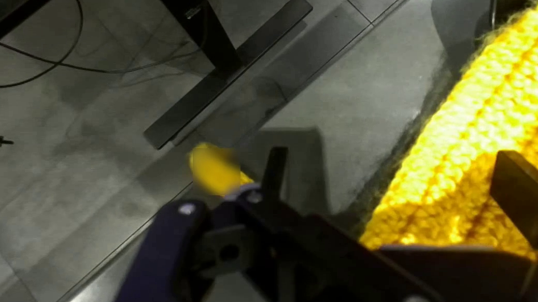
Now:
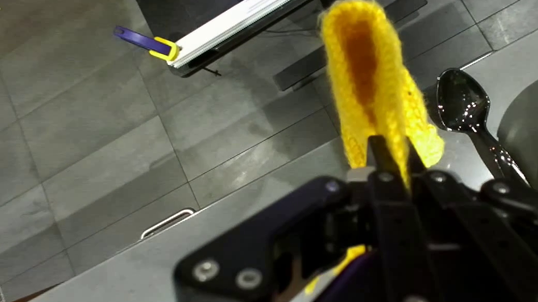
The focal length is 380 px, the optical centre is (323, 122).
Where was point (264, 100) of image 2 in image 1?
[137, 168]
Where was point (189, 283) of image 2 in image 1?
on the gripper
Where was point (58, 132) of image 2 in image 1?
out of view
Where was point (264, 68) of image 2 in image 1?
[129, 127]
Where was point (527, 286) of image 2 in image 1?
on the gripper
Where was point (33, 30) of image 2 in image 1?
out of view
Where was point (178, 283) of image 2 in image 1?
on the gripper
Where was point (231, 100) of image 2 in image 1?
[91, 178]
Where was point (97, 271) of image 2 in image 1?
out of view
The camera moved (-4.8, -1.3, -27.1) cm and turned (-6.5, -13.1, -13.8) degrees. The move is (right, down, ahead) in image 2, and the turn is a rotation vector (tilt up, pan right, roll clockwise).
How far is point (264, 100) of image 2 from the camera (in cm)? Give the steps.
Same point in image 1: (137, 168)
Lens distortion: small
Without the rotation = (137, 168) rotated by (6.5, 13.1, 13.8) degrees = (235, 91)
Shift in x = 235 − 264 = -29 px
Pixels from centre = 235 − 323 = -88 px
Depth = (focal length × move right − pixels from centre × move ahead) ÷ shift = (380 × (-4.8) − (-88) × (-27.1)) ÷ (-29) = (-1824 − 2384.8) ÷ (-29) = -4208.8 ÷ (-29) = 145.1 cm
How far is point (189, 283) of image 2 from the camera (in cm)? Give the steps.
Same point in image 1: it moves with the camera, so can't triangulate
Estimated depth ≈ 7.9 cm
